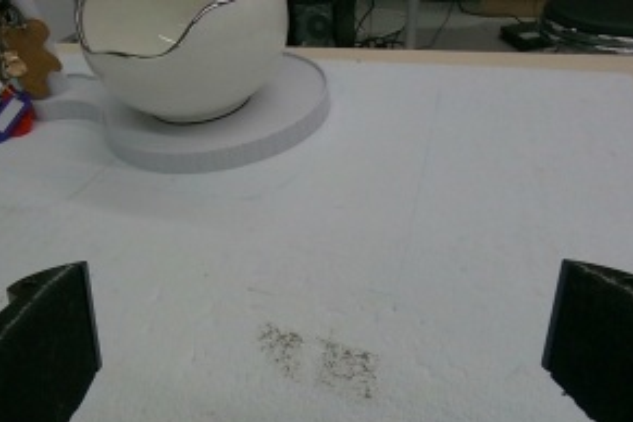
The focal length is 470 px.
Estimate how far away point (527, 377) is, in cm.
17.3
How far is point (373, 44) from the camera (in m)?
1.919
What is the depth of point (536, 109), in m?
0.308
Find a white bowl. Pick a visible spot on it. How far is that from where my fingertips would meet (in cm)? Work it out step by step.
Where the fingertips would meet: at (306, 288), depth: about 11.2 cm
White bowl: at (181, 55), depth: about 26.0 cm
Forward = object depth - fingertip depth = 26.0 - 11.2 = 14.8 cm
Right of the fingertips: about -5.7 cm
Down from the fingertips: about -11.9 cm
Total distance = sqrt(forward^2 + right^2 + down^2) = sqrt(14.8^2 + (-5.7)^2 + (-11.9)^2) = 19.8 cm
